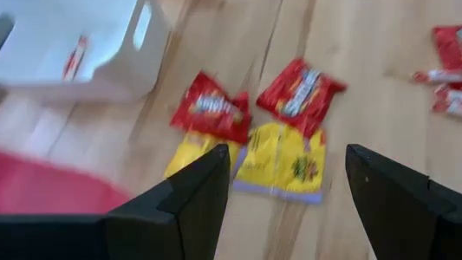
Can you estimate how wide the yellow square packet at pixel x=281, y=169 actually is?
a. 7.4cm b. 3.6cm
a. 7.4cm
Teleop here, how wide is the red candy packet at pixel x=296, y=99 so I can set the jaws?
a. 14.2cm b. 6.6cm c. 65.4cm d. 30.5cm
b. 6.6cm
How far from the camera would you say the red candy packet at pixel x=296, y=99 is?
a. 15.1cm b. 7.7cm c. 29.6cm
c. 29.6cm
